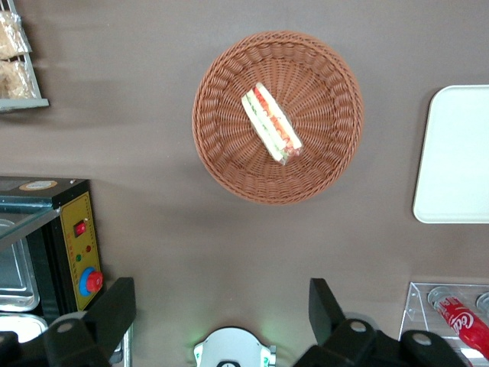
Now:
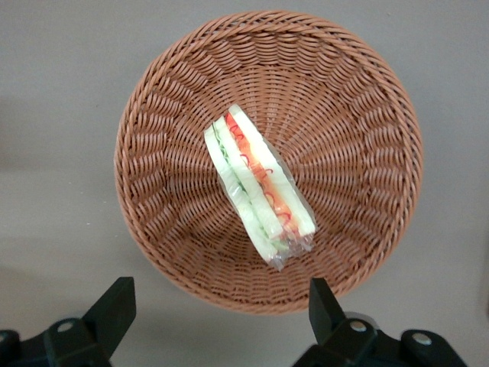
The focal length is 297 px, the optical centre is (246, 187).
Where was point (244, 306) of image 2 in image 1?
[264, 199]
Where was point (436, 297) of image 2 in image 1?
[379, 200]
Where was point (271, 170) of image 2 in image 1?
[280, 118]
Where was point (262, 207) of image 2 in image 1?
[275, 136]
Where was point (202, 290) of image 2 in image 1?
[240, 190]
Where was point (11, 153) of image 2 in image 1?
[123, 113]
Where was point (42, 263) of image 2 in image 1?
[139, 181]
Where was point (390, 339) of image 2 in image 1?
on the gripper
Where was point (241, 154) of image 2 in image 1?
[263, 109]
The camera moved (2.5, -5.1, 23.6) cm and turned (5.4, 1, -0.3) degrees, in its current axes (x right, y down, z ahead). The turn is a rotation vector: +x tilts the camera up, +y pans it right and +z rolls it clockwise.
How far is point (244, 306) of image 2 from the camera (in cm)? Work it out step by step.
Match in image 1: (264, 199)
Lens distortion: small
Without the rotation = (264, 199) rotated by (-5.4, -1, 0.3) degrees = (259, 227)
Shift in y = 227 - 306 = -79 px
Pixels from centre = 227 - 187 = 40 px
Depth = (focal length × move down - pixels from centre × move ahead) / shift = (297 × (-5.1) - 40 × 23.6) / (-79) = (-1514.7 - 944) / (-79) = -2458.7 / (-79) = 31.1 cm
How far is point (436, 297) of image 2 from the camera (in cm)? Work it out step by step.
Match in image 1: (379, 200)
Lens distortion: small
Without the rotation = (379, 200) rotated by (-5.4, -1, 0.3) degrees = (374, 229)
Shift in y = 229 - 297 = -68 px
Pixels from centre = 229 - 187 = 42 px
Depth = (focal length × move down - pixels from centre × move ahead) / shift = (297 × (-5.1) - 42 × 23.6) / (-68) = (-1514.7 - 991.2) / (-68) = -2505.9 / (-68) = 36.9 cm
